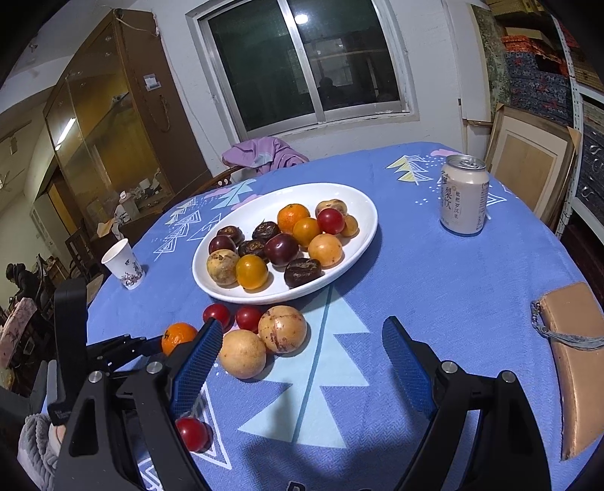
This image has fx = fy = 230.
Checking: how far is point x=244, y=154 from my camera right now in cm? 109.4 centimetres
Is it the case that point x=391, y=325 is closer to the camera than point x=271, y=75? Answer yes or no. yes
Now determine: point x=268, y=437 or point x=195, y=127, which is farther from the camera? point x=195, y=127
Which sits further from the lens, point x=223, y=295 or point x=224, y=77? point x=224, y=77
